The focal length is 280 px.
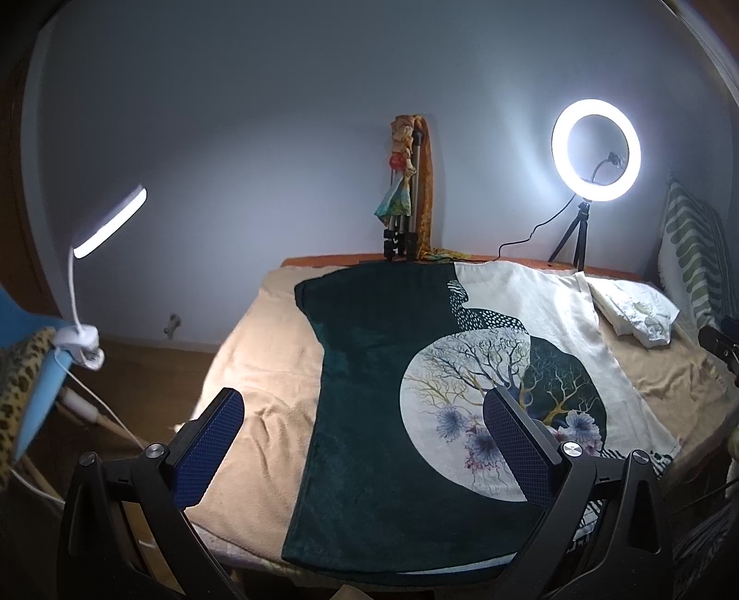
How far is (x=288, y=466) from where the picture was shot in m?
0.232

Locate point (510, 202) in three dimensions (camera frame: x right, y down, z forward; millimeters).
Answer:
(342, -240, 571)

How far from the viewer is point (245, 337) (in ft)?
1.310

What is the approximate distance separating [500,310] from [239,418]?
433 millimetres

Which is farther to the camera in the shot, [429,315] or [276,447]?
[429,315]

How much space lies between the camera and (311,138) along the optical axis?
1.704 ft

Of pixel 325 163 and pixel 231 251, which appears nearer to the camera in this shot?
pixel 325 163

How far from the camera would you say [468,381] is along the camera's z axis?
31.0cm

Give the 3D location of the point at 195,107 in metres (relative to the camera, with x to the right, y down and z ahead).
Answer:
(-0.401, -0.469, 0.458)

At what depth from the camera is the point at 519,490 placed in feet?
0.621

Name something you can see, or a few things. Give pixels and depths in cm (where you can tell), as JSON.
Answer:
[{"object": "small folded white shirt", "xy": [633, 312]}, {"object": "clip lamp", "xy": [109, 222]}, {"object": "big T-shirt", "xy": [370, 393], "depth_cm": 30.7}, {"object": "tan blanket", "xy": [268, 351], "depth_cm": 37.4}, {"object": "ring light", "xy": [597, 157]}]

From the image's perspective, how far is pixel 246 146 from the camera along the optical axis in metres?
0.523

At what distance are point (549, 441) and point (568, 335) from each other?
398 mm

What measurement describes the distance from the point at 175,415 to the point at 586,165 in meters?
1.290

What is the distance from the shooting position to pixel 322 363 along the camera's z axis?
1.159 feet

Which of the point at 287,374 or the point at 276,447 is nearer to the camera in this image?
the point at 276,447

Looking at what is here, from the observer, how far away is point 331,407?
292mm

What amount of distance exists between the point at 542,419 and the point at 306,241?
589mm
